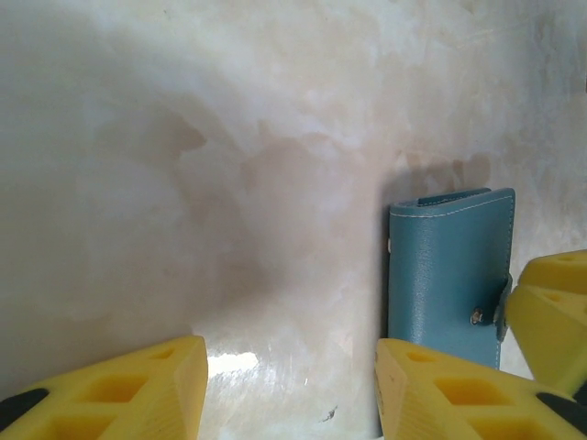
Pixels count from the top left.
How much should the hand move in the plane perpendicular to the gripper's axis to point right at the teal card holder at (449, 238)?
Jog 5.8 centimetres to the right and 1.0 centimetres up.
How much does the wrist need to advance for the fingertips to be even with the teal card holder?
The teal card holder is 4.6 centimetres ahead.
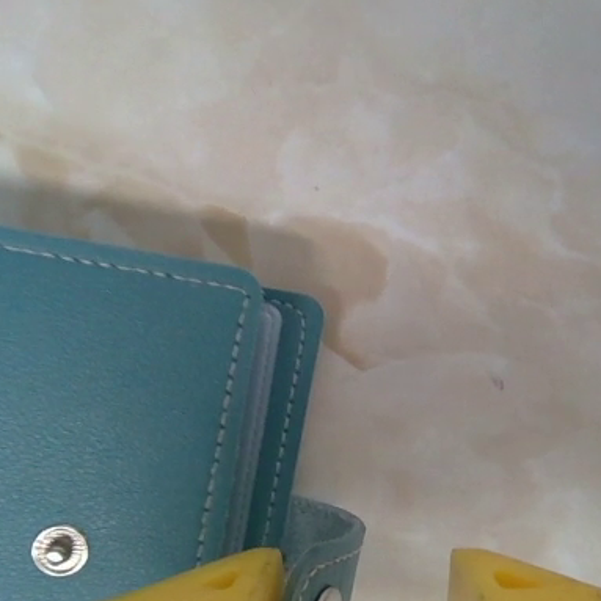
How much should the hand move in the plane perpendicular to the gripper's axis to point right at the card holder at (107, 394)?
Jog 4.4 centimetres to the left and 2.0 centimetres up.
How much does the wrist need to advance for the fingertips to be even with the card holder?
The card holder is 2.2 centimetres ahead.
